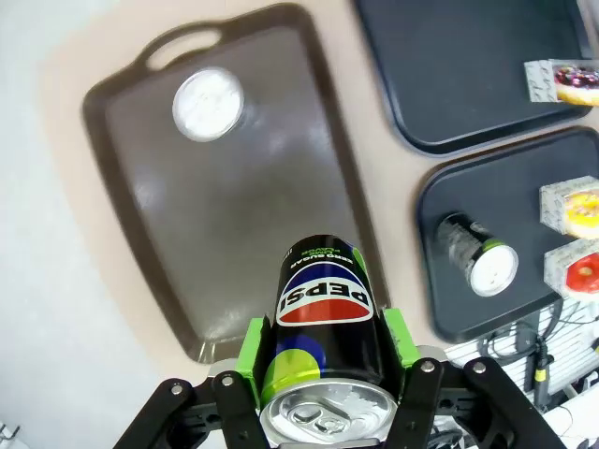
Looking at this photo, would you say point <59, 410> is nearer to the camera than point <246, 115>? Return a boolean.

false

For this image, determine the depth of point <530, 355>.

690 millimeters

How far away does point <47, 161> sit from the point where this was shot?

356 millimeters

How far does point <491, 258> lie from the point of view of this shot?

288 millimeters

